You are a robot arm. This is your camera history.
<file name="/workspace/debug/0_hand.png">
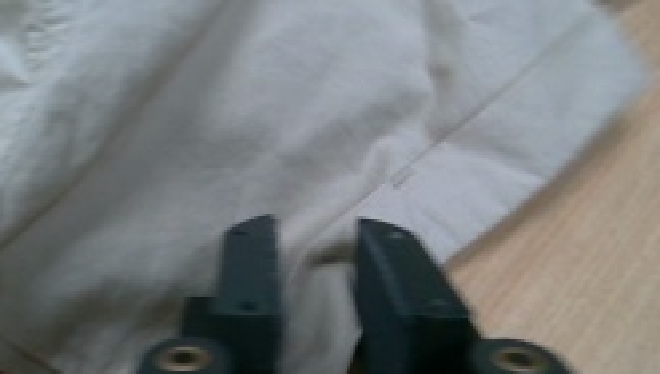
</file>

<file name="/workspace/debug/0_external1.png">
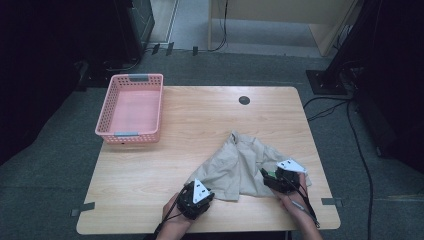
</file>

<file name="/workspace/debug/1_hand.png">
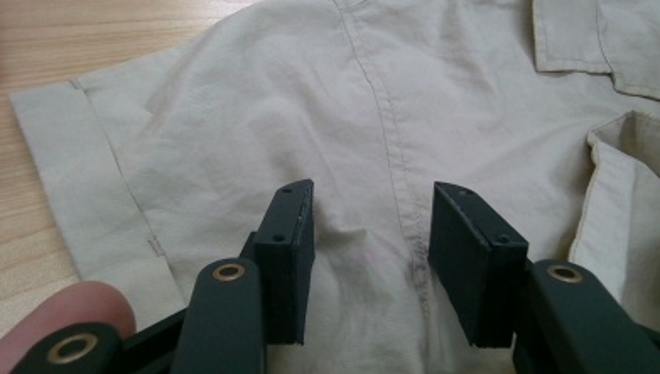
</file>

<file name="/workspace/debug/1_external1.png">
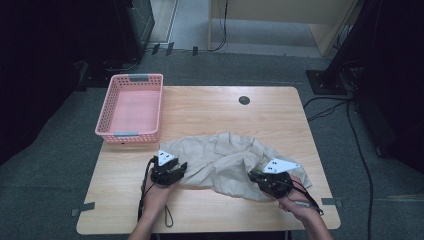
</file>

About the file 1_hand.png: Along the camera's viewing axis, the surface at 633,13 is 21.2 centimeters out.
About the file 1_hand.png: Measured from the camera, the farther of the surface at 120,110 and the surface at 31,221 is the surface at 120,110.
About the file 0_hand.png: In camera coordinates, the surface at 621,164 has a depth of 14.1 centimeters.
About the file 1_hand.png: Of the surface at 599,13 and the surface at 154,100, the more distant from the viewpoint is the surface at 599,13.
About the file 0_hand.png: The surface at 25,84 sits 7.7 centimeters from the camera.
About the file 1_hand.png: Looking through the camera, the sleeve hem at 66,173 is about 11.4 centimeters away.
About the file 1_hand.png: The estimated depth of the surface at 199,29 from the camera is 15.7 centimeters.
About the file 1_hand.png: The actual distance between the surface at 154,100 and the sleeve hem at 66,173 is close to 3.6 centimeters.
